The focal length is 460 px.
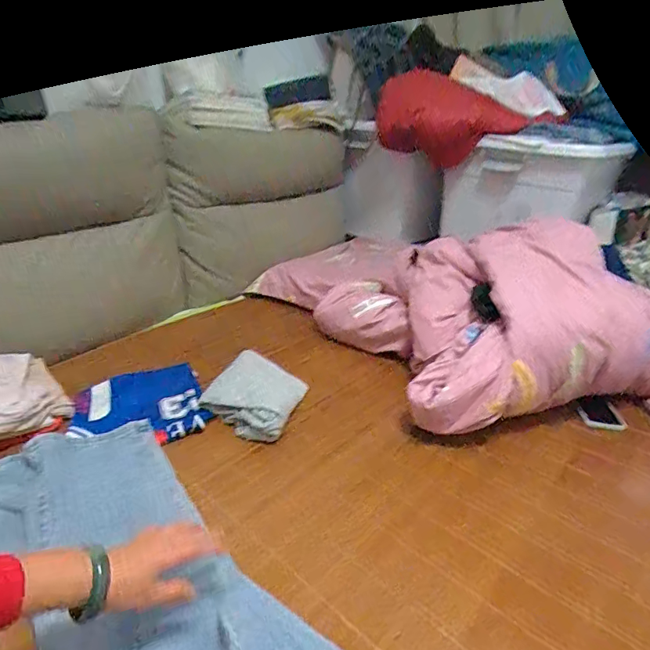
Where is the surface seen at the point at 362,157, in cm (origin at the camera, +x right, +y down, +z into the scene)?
(14.7, -65.2, 177.1)

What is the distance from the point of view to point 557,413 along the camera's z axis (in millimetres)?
945

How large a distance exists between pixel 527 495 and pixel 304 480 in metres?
0.367

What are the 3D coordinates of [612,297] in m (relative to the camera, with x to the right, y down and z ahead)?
(0.599, -0.058, 0.952)

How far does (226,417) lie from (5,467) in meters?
0.344

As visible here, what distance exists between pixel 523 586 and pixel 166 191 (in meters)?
1.106

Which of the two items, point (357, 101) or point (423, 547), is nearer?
point (423, 547)

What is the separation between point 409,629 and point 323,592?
112 mm

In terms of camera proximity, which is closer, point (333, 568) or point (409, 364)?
point (333, 568)

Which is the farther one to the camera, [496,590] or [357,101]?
[357,101]

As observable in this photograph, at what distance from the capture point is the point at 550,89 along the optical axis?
5.226 feet

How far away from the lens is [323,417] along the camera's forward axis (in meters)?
0.893

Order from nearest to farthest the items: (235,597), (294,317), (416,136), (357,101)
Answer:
1. (235,597)
2. (294,317)
3. (416,136)
4. (357,101)

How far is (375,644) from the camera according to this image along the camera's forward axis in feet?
1.742

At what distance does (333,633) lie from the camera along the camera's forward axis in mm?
535

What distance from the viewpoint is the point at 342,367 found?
1.079 metres

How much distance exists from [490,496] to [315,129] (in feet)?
4.485

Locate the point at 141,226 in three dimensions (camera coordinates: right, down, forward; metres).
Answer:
(-0.484, -0.259, 1.201)

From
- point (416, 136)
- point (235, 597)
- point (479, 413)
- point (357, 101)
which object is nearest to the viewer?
point (235, 597)

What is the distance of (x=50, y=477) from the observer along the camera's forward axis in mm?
691

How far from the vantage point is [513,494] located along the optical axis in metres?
0.745

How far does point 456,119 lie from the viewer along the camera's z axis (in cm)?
142.5

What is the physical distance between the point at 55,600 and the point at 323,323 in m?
0.838
